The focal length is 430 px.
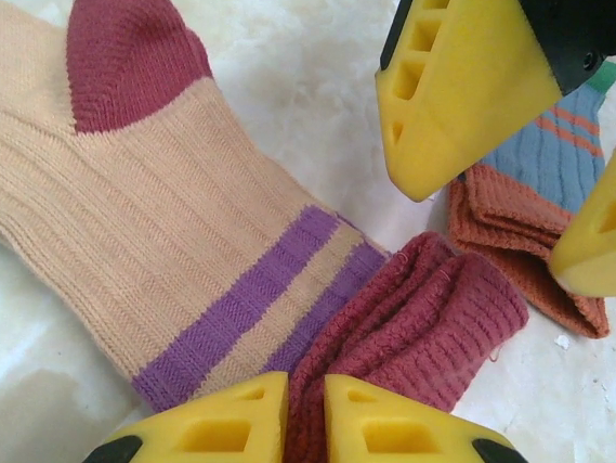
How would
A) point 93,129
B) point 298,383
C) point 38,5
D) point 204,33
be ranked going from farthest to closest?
point 204,33 > point 38,5 > point 93,129 > point 298,383

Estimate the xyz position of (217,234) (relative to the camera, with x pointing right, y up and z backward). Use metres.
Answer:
(-0.027, -0.001, -0.124)

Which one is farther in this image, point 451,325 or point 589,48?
point 589,48

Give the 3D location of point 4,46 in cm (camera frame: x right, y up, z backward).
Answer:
(-9.7, 5.9, -13.5)

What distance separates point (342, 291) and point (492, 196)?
83mm

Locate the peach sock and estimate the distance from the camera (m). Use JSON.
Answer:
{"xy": [149, 215], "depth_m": 0.119}

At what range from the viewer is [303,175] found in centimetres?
16.2

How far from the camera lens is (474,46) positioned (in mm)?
112

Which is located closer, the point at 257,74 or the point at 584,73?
the point at 584,73

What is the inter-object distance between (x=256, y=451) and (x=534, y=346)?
0.14m

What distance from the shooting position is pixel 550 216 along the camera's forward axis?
0.17 metres

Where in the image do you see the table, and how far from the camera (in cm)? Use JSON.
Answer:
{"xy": [290, 40], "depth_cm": 20.4}

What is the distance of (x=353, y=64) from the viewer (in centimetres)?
21.3

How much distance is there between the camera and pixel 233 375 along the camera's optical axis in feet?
0.34

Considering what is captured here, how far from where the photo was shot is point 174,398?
0.319 feet

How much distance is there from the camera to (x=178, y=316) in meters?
0.11

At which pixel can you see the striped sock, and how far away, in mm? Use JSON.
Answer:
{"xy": [544, 165], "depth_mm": 206}

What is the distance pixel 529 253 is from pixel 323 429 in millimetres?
124

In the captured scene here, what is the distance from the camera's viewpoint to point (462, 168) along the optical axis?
0.13 metres

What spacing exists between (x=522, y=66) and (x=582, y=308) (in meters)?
0.10
